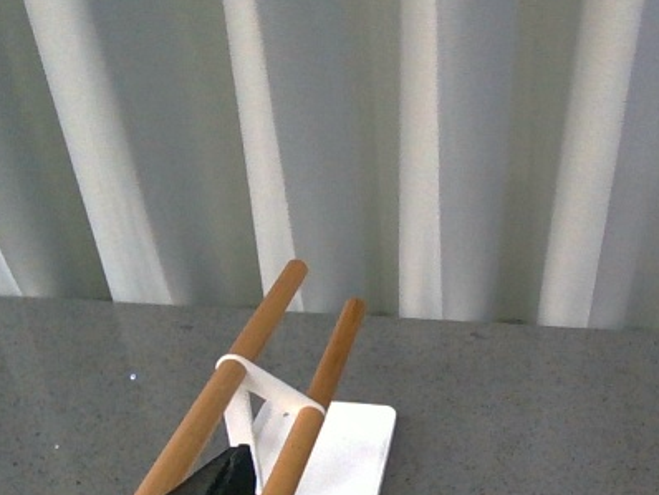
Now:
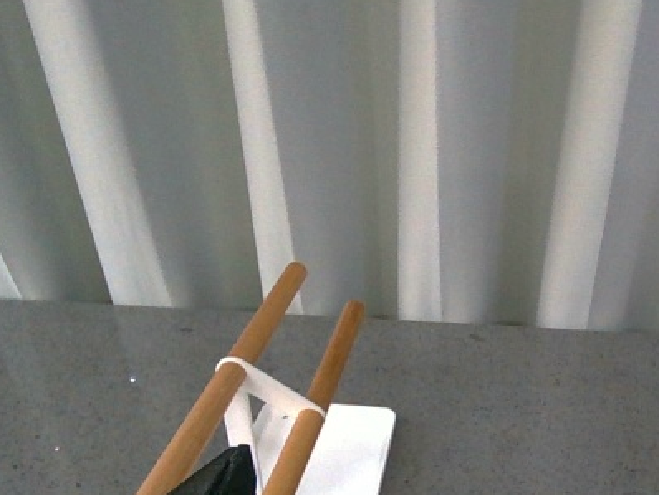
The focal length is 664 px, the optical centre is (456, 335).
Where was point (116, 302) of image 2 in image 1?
[116, 299]
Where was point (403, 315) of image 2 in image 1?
[403, 313]
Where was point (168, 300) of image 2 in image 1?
[168, 297]
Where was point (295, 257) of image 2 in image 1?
[296, 255]
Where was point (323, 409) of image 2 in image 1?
[324, 407]
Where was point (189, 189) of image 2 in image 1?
[189, 186]
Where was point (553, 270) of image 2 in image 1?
[554, 268]
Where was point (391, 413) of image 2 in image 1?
[392, 410]
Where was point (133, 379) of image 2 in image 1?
[133, 377]
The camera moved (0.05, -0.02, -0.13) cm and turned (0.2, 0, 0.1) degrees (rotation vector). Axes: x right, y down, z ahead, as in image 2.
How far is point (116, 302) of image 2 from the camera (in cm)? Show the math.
Same point in image 1: (116, 299)
Lens distortion: small
Without the rotation = (116, 299) rotated by (-0.2, 0, -0.1) degrees = (116, 302)
Shift in x = 116 − 116 = 0 px, too small to triangulate
Depth ≈ 71.6 cm
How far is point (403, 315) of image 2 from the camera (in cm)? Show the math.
Same point in image 1: (403, 313)
Lens distortion: small
Without the rotation = (403, 313) rotated by (-0.2, 0, -0.1) degrees = (403, 315)
Shift in x = 403 − 403 = 0 px, too small to triangulate
Depth ≈ 71.7 cm
